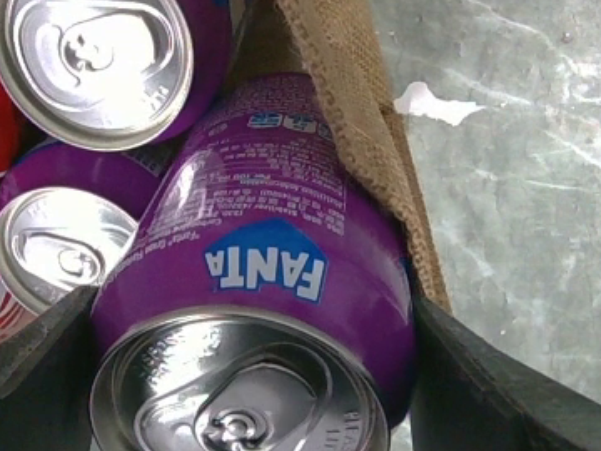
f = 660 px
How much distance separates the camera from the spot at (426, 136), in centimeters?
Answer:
29.3 centimeters
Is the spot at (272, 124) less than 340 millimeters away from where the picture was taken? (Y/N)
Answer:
Y
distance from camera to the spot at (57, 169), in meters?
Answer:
0.184 meters
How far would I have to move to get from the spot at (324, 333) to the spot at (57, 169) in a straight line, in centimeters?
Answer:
11.2 centimeters
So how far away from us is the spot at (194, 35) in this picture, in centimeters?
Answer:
16.1 centimeters
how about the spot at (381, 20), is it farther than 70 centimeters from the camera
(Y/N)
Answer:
N
